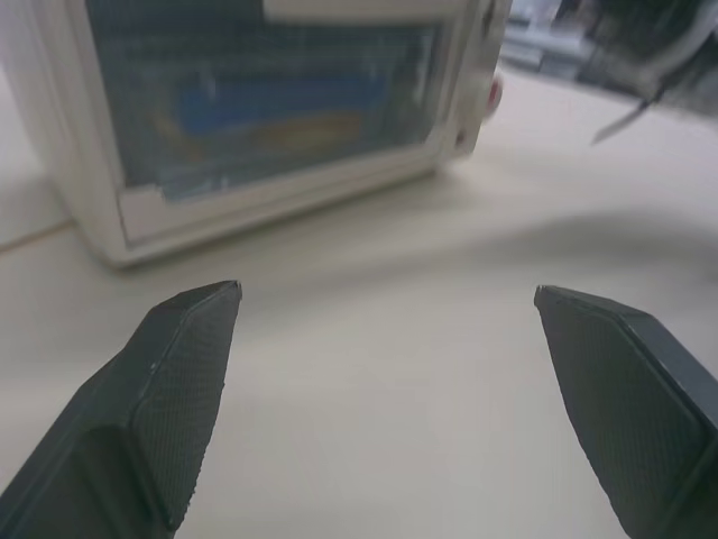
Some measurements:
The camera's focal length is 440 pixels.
[INFO] depth order the point at (100,57) vs the point at (162,181) - farther: The point at (162,181).
[INFO] measured distance the point at (29,240) to the point at (641,374): 12.7 in.
[INFO] depth to the point at (641,374): 2.6 in.
[INFO] farther object (the point at (29,240) | the point at (683,450)): The point at (29,240).
[INFO] straight-line distance the point at (152,366) to the point at (682,483): 2.9 in.
[INFO] viewer distance to the point at (682,483): 2.3 in.
